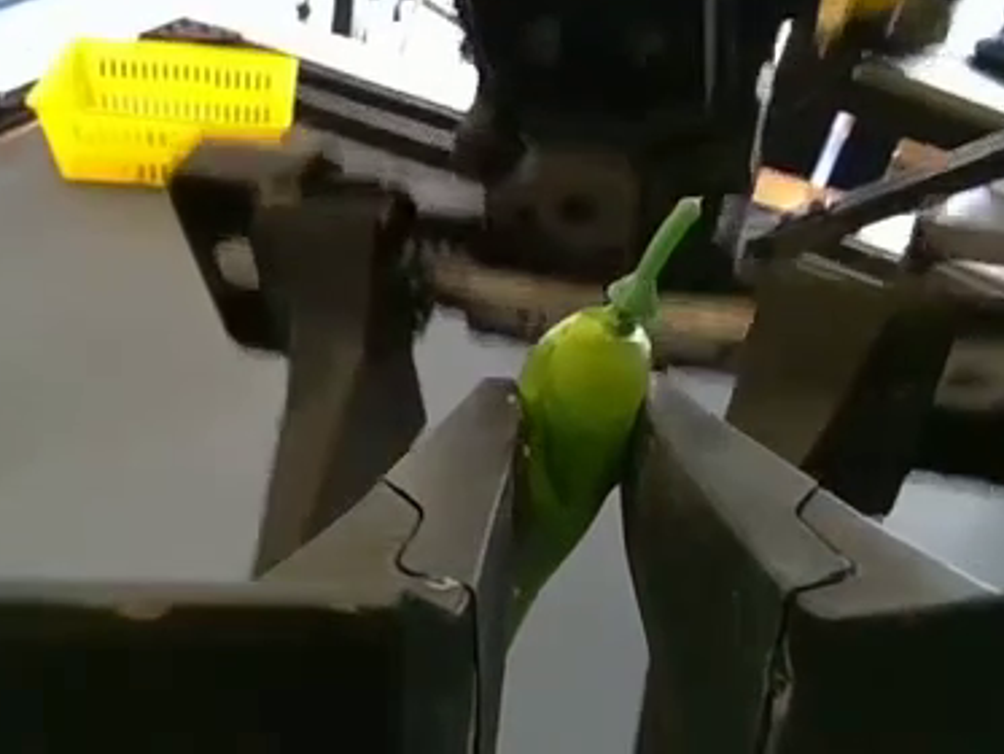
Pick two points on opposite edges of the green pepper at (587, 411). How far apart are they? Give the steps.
Physical span ≈ 1.3 cm
Endpoints: (520, 389), (633, 427)
Span in the image = √((633 - 520)² + (427 - 389)²) = 119 px
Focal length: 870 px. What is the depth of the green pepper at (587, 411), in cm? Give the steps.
Depth = focal length × physical span / span in the image = 870 × 1.3 / 119 = 9.5 cm
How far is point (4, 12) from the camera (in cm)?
294.4
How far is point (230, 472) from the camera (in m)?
0.385
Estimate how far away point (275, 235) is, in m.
0.156
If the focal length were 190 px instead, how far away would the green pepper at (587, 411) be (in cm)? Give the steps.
Depth = focal length × physical span / span in the image = 190 × 1.3 / 119 = 2.1 cm
